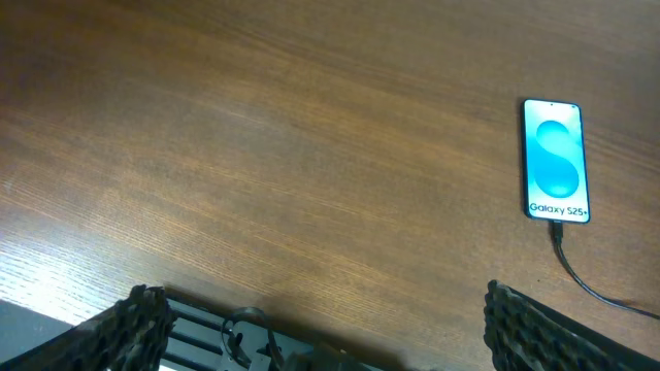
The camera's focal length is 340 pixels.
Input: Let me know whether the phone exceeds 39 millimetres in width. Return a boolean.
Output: true
